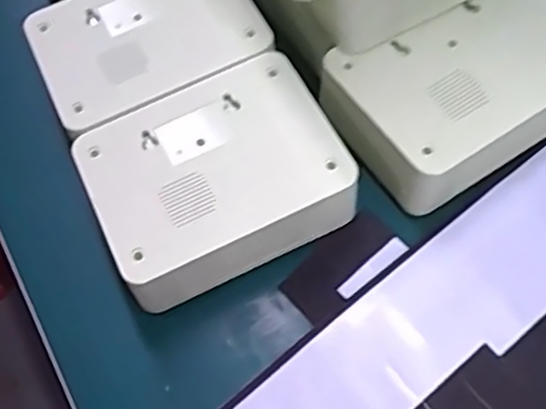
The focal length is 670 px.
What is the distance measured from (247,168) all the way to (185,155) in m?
0.037

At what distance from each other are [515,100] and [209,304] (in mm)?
208

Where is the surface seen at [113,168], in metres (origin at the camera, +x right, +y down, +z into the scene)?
(-0.091, -0.021, 0.373)

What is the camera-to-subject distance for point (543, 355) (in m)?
0.377

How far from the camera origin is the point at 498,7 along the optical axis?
1.338 ft

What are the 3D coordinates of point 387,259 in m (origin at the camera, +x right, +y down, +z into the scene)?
(0.066, 0.032, 0.401)

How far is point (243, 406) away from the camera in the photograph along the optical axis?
367 mm

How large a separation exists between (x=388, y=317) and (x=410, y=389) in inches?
1.53

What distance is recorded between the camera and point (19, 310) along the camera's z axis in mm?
1173

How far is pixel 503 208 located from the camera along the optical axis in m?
0.404

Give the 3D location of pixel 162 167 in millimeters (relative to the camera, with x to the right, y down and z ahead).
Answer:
(-63, -21, 372)

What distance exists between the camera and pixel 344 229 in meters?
0.408

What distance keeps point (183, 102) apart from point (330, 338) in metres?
0.159

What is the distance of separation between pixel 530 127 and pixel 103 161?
244 mm

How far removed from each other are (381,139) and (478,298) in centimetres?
10.4

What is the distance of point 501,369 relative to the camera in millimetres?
373

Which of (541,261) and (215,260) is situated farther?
(541,261)

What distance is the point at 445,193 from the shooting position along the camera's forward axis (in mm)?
398

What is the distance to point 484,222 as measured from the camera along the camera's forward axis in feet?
1.316

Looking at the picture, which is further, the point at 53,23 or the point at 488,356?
the point at 53,23
